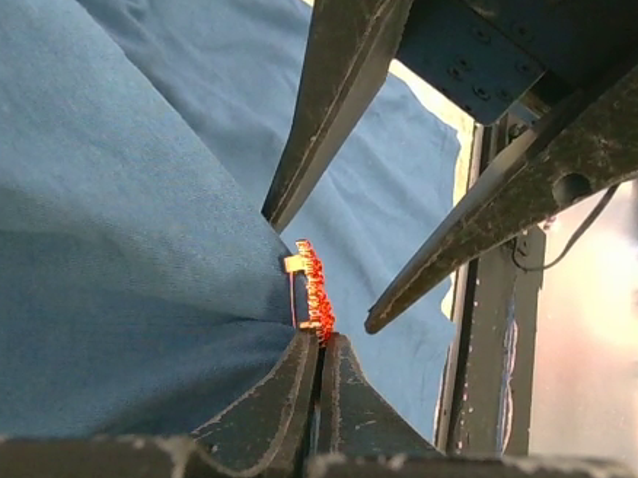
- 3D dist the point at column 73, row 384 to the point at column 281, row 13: 27.7 centimeters
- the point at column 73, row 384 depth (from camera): 16.1 centimeters
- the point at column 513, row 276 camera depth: 54.4 centimeters
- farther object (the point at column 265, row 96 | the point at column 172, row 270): the point at column 265, row 96
